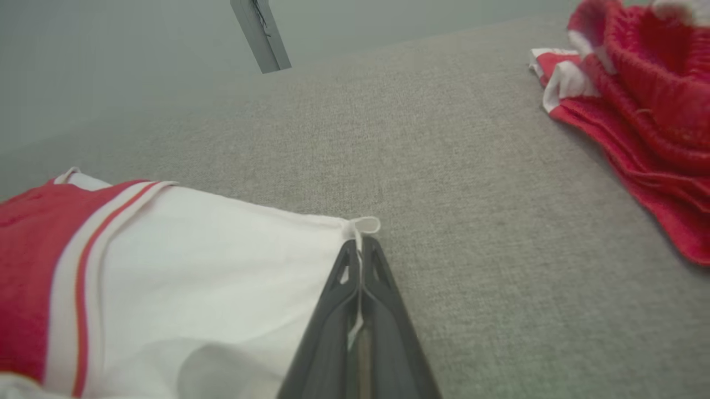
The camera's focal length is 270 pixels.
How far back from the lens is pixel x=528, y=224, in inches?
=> 4.1 in.
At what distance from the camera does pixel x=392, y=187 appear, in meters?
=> 0.127 m.
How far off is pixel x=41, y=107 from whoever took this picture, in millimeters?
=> About 638 mm from the camera.
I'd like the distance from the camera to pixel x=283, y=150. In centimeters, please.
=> The camera is 16.2 cm from pixel x=283, y=150.
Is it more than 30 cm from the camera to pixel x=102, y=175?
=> No.
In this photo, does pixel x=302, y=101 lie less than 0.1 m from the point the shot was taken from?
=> No.
